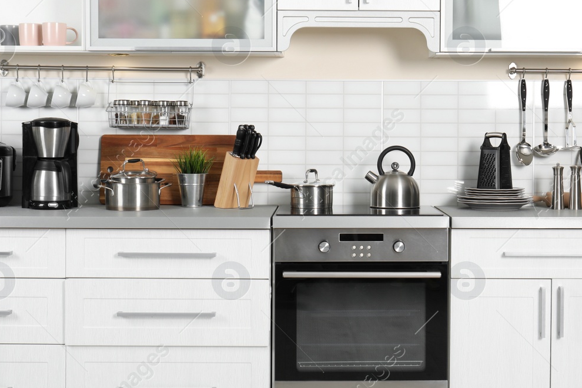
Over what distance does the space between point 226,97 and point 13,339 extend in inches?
51.0

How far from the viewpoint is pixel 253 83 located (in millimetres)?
3114

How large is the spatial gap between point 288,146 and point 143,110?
25.4 inches

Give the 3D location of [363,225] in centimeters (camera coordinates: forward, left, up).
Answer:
(251, -26, -11)

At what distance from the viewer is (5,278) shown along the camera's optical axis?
2610 millimetres

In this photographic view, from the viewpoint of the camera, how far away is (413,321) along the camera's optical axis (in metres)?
2.53

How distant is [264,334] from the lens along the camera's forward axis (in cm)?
256

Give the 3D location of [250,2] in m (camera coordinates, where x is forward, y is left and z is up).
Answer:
(2.77, 0.16, 0.77)

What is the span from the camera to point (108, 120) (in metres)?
3.16

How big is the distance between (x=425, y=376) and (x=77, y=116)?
187 cm

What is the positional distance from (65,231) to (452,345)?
4.84 feet

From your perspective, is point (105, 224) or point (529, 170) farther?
point (529, 170)

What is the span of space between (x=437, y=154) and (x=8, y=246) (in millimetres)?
1778

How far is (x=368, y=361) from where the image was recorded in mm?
2557

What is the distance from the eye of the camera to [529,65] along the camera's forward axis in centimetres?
303

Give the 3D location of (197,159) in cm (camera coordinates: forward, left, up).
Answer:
(292, 38, 14)

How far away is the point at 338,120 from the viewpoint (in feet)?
10.2

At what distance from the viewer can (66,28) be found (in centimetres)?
298

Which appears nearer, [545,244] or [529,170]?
[545,244]

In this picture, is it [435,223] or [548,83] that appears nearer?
[435,223]

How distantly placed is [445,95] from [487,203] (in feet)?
1.91
